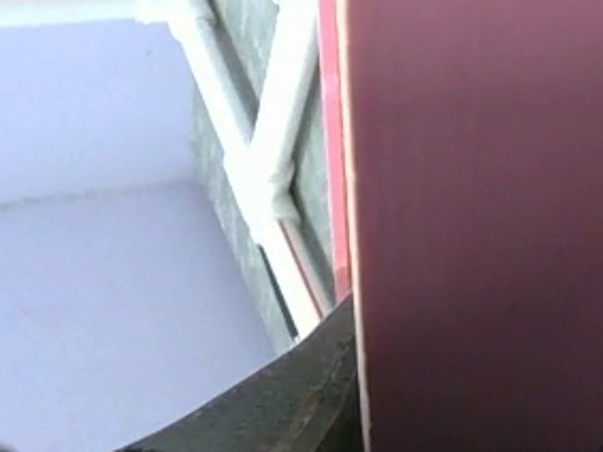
[INFO] the spot at <7, 288> to the spot at <99, 35> dist (millimeters): 225
[INFO] farther of the spot at <118, 256> and the spot at <284, 169>: spot at <118, 256>
[INFO] distance camera to the spot at <99, 35> (millimeters): 772
[INFO] lens-to-spot at <271, 160> distance (millimeters): 608
[INFO] Distance (the spot at <478, 318>, the spot at <145, 250>) (millimeters): 816
[INFO] the spot at <478, 318> or the spot at <145, 250> farther away: spot at <145, 250>
[INFO] the spot at <7, 288> distance to camera (millimeters): 834
